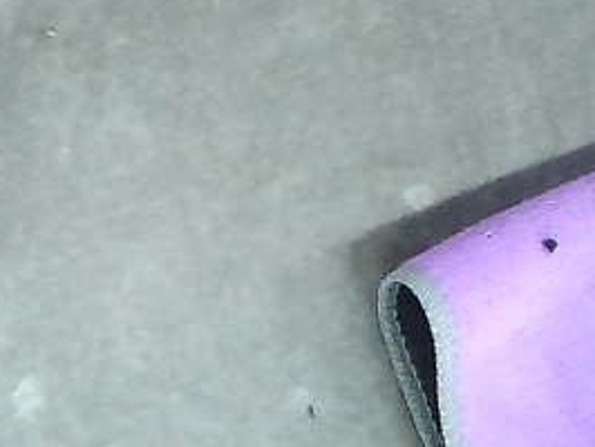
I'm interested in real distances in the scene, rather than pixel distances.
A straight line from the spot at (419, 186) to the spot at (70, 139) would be 4 in long.
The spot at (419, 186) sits 12 in from the camera.
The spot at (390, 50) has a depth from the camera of 12 in.
